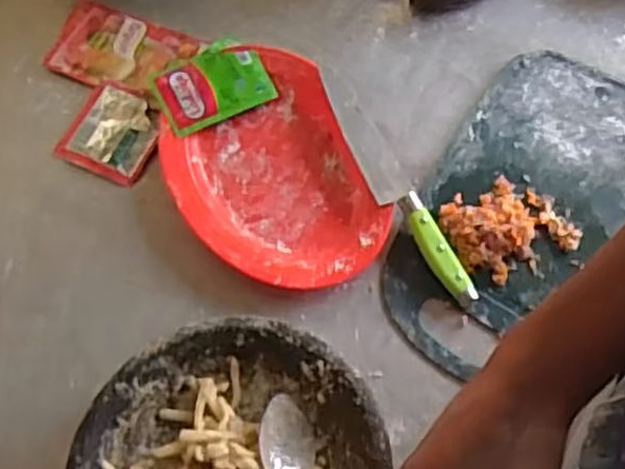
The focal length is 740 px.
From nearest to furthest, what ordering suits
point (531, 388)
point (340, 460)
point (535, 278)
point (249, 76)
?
point (531, 388), point (340, 460), point (535, 278), point (249, 76)

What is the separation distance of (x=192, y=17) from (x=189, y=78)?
80mm

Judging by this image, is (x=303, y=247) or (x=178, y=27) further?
(x=178, y=27)

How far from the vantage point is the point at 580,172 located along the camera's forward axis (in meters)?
0.61

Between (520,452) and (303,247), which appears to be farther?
(303,247)

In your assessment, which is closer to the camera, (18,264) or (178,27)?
(18,264)

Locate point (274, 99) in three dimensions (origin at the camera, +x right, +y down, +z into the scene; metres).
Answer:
(-0.032, -0.118, 0.647)

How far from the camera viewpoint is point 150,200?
2.040 ft

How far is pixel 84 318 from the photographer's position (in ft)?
1.94

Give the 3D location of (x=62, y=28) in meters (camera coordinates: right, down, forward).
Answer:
(-0.223, -0.186, 0.687)

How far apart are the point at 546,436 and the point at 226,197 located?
1.064 ft

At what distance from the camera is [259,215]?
2.009 feet

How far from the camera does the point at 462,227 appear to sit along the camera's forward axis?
58.4 centimetres

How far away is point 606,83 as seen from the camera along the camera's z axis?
64.3 centimetres

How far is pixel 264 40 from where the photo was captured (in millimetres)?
666

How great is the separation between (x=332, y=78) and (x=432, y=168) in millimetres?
117

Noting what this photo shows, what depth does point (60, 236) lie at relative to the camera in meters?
0.62

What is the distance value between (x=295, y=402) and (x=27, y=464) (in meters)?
0.20

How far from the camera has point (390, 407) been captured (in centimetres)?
56.0

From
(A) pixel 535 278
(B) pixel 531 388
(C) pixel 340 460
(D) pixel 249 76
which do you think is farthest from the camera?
(D) pixel 249 76

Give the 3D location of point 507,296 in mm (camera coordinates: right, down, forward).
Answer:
(154, 49, 578)

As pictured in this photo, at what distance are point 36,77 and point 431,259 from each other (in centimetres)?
38.0

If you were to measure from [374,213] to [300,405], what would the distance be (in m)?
0.16
